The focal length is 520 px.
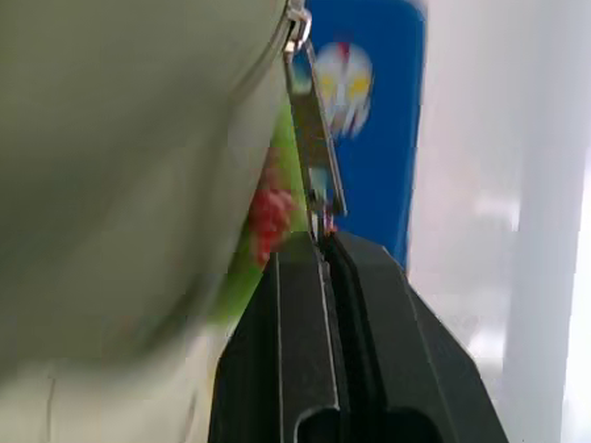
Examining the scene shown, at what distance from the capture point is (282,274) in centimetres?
7.6

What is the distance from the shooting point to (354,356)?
0.066 metres

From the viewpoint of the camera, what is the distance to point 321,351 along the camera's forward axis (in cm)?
6.5

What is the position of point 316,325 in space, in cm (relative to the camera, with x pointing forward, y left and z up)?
(6.9, -0.3, -1.4)

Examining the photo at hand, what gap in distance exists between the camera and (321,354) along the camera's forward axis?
65 mm

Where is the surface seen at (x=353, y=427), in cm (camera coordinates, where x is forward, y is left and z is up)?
(6.3, -0.7, -2.5)

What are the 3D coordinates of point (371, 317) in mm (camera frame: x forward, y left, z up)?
(68, -10, -12)

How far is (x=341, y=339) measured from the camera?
0.225ft

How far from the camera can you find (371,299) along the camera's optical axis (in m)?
0.071

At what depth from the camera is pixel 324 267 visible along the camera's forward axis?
0.080 meters

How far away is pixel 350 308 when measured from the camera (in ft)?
0.233

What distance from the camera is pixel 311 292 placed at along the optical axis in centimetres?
7.4
